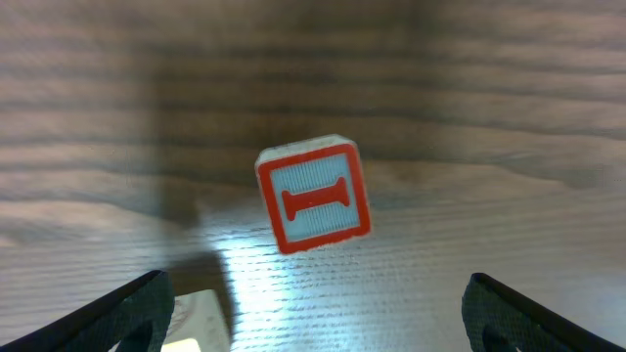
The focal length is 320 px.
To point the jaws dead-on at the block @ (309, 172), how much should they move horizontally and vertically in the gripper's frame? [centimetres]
0.1 cm to the left / 3.4 cm up
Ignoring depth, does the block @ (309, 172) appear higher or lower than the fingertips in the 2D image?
higher
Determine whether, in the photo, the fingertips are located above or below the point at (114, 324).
above
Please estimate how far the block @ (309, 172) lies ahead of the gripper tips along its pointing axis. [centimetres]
1.0 cm
